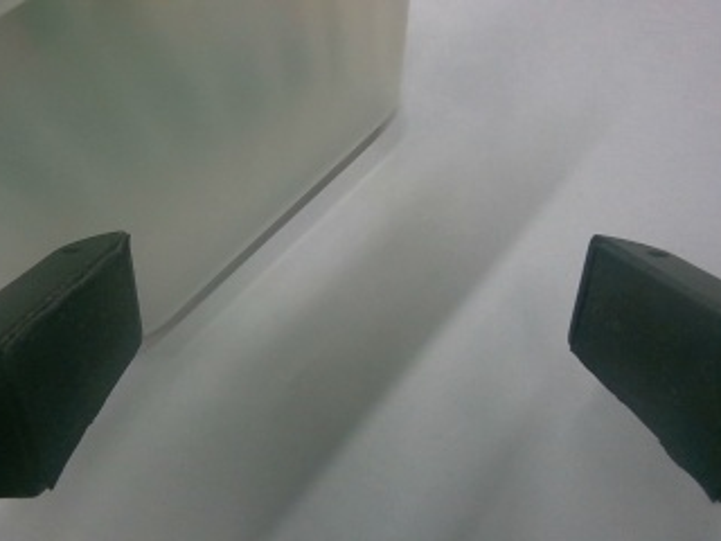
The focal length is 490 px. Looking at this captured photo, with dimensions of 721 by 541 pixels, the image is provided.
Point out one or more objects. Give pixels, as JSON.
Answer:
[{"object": "box wall", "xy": [125, 136]}]

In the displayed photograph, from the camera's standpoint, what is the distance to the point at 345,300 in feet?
0.449

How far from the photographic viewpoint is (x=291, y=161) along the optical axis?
139 mm

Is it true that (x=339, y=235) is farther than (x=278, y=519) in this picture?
Yes

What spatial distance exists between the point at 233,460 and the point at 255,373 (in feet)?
0.074

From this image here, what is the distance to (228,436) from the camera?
12.0 cm

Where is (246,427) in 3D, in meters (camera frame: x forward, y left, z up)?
(0.121, 0.029, -0.039)

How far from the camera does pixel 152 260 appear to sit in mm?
114

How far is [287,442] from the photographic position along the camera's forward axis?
118 mm

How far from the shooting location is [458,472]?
0.368 feet

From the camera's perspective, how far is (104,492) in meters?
0.115

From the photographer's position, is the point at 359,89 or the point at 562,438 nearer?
the point at 562,438

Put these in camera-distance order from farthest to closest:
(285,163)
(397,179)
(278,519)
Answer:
(397,179) > (285,163) > (278,519)

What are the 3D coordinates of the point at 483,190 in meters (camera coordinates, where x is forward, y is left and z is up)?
(0.152, -0.037, 0.024)

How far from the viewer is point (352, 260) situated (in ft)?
0.471

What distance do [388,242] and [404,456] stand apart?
0.060m

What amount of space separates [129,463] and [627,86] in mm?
190

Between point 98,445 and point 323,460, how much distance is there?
0.059 meters
